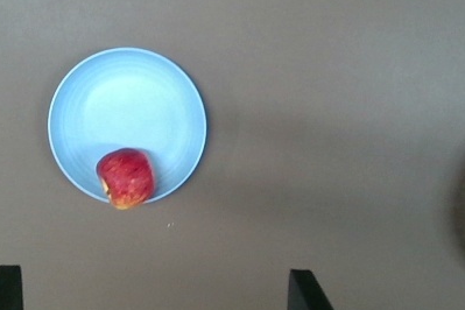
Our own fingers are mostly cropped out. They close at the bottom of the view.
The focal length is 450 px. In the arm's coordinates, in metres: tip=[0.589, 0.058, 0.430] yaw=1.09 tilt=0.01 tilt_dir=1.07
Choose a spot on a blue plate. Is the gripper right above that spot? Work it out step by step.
Blue plate: at (125, 97)
Where the gripper would land: (173, 143)
Offset right in the picture ≈ -0.061 m
Offset up in the picture ≈ 0.062 m
Picture right, in the arm's axes = (cos(yaw), sin(yaw)) = (cos(1.09), sin(1.09)) = (0.462, 0.887)
Picture up, in the arm's axes = (-sin(yaw), cos(yaw)) = (-0.887, 0.462)
Move = offset right × picture right + offset up × picture up = -0.061 × (0.462, 0.887) + 0.062 × (-0.887, 0.462) = (-0.083, -0.025) m
New position = tip + move = (0.589, 0.058) + (-0.083, -0.025) = (0.506, 0.033) m
Length of the move = √((-0.083)² + (-0.025)²) = 0.087 m
Lined up (within 0.02 m)? 0.087 ≥ 0.02, so no
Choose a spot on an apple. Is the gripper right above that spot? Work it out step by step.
Apple: at (125, 169)
Where the gripper would land: (173, 143)
Offset right in the picture ≈ -0.056 m
Offset up in the picture ≈ -0.021 m
Picture right, in the arm's axes = (cos(yaw), sin(yaw)) = (cos(1.09), sin(1.09)) = (0.462, 0.887)
Picture up, in the arm's axes = (-sin(yaw), cos(yaw)) = (-0.887, 0.462)
Move = offset right × picture right + offset up × picture up = -0.056 × (0.462, 0.887) + (-0.021) × (-0.887, 0.462) = (-0.007, -0.059) m
New position = tip + move = (0.589, 0.058) + (-0.007, -0.059) = (0.582, -0.001) m
Length of the move = √((-0.007)² + (-0.059)²) = 0.059 m
Lined up (within 0.02 m)? 0.059 ≥ 0.02, so no
